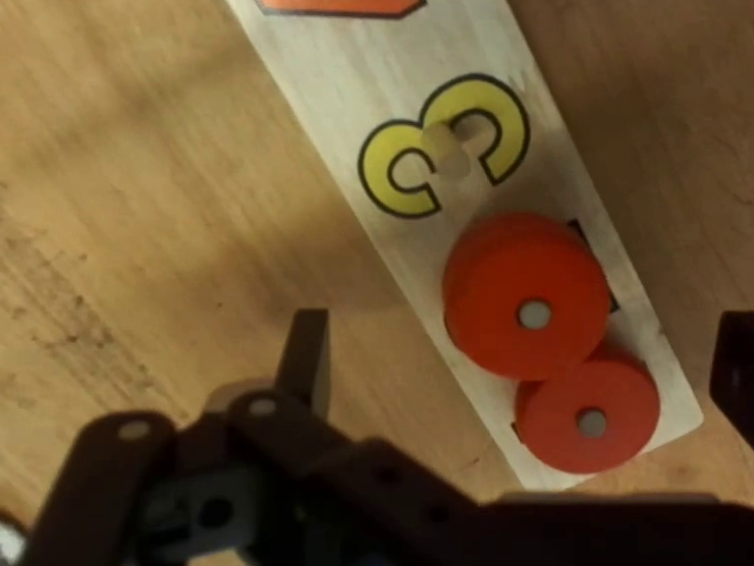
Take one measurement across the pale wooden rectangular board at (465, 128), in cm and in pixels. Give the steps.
True span ≈ 5.6 cm
Opposite edges: (347, 200), (544, 81)
Apparent span = √((544 - 347)² + (200 - 81)²) = 230 px
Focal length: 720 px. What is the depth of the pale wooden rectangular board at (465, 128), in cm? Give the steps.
Depth = focal length × true span / apparent span = 720 × 5.6 / 230 = 17.5 cm
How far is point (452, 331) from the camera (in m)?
0.16
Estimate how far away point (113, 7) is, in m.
0.17
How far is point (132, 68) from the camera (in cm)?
17.1
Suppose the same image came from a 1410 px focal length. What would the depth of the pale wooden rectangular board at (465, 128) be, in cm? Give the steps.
Depth = focal length × true span / apparent span = 1410 × 5.6 / 230 = 34.3 cm
